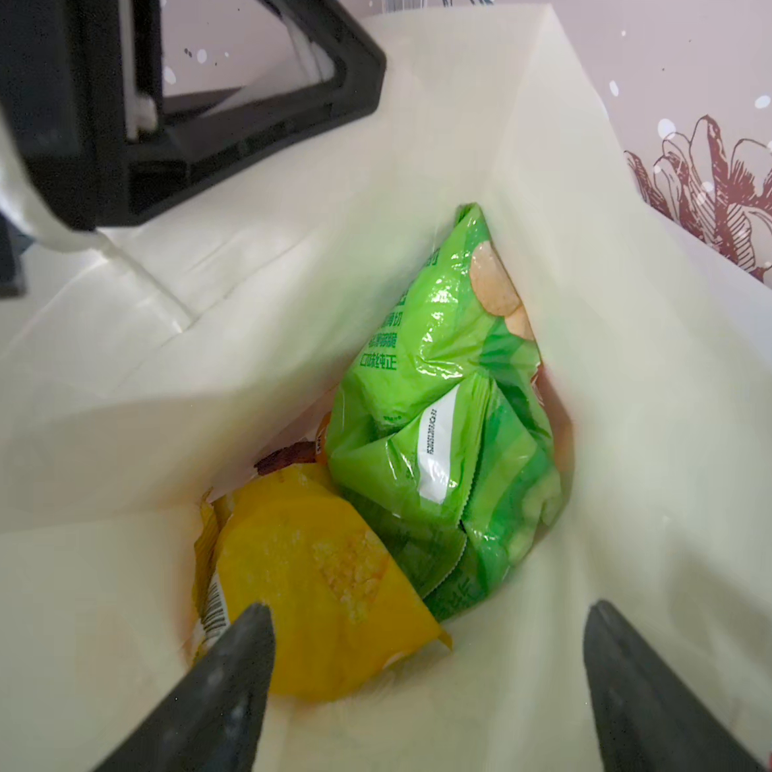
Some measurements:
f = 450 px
Turned upside down, would this picture show the yellow packet @ (322, 591) on the gripper's right? yes
Which edge of the image, left or right, is the yellow packet @ (322, 591) closer to than the gripper is? left
